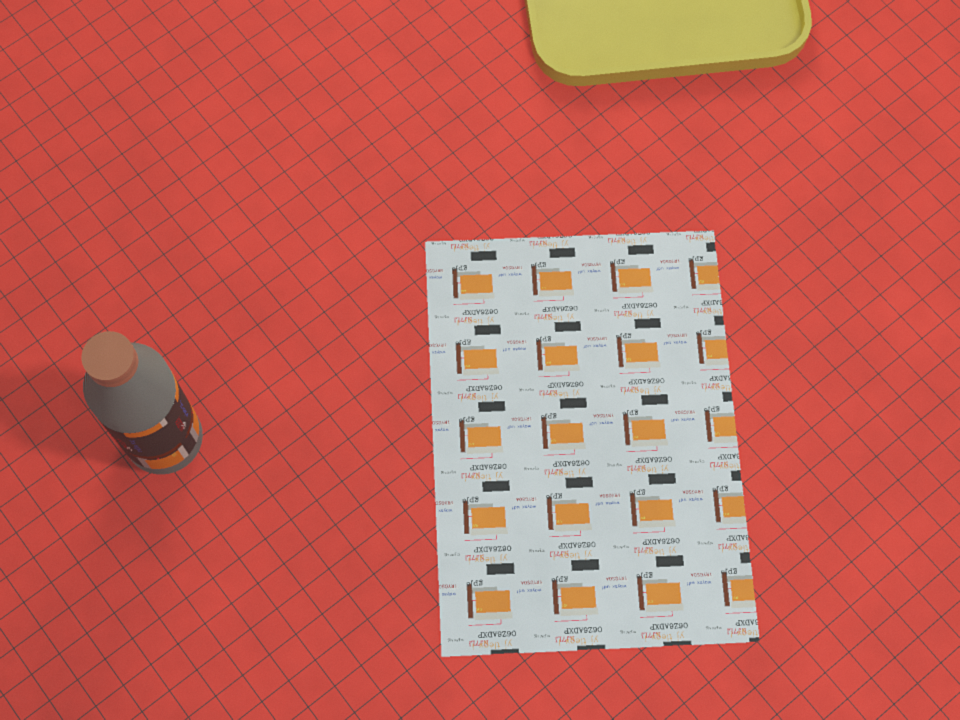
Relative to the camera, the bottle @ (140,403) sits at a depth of 86.1 cm.
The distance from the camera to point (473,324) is 102.0 cm.
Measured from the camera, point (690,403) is 100.3 cm away.
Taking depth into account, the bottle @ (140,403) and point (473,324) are 26.0 cm apart.
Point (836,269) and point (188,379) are 46.9 cm apart.
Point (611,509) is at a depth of 97.8 cm.
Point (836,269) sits 103.9 cm from the camera.
